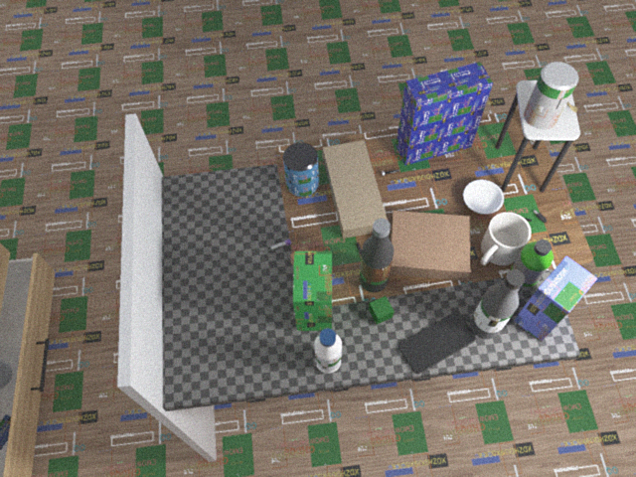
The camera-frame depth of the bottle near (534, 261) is 1.2 m.
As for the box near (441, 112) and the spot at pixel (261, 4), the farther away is the spot at pixel (261, 4).
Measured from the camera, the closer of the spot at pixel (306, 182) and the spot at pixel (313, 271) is the spot at pixel (313, 271).
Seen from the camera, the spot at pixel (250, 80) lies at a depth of 2.3 m.
